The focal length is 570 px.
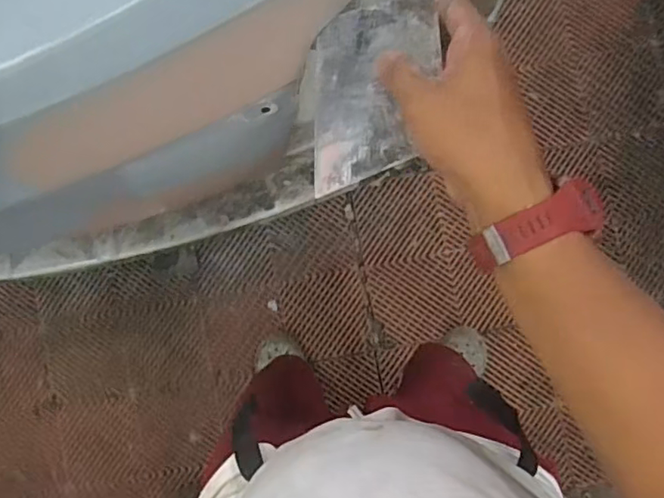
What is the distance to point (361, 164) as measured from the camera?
39.2 centimetres

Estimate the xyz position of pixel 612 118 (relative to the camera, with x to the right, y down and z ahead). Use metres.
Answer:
(0.664, -0.308, 1.368)

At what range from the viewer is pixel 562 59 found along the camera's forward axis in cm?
138.8

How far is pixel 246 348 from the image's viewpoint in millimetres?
1403

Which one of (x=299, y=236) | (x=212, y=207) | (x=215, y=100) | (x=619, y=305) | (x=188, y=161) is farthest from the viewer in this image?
(x=299, y=236)

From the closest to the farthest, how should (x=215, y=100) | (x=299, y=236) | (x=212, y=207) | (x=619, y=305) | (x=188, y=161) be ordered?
(x=619, y=305) → (x=215, y=100) → (x=188, y=161) → (x=212, y=207) → (x=299, y=236)

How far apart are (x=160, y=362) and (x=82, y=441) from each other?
0.277m

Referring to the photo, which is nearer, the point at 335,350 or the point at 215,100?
the point at 215,100

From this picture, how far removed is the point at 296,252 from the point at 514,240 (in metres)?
1.092

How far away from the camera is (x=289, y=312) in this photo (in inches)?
54.95

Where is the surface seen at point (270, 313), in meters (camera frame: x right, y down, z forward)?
(-0.150, 0.157, 1.393)

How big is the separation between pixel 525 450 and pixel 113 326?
3.814 ft

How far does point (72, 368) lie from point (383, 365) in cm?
76.9

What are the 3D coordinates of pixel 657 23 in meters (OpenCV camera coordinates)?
(0.754, -0.523, 1.346)

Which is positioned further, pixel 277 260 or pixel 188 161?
pixel 277 260

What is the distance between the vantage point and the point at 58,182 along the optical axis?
508 millimetres

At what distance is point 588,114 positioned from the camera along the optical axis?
136.9 centimetres

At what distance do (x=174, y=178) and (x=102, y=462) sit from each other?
3.586ft

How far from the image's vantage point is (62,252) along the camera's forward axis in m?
0.950

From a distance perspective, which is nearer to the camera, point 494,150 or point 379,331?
point 494,150

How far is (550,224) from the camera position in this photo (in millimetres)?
314

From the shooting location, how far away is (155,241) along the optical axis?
94.1 cm

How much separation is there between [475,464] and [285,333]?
1.031 meters
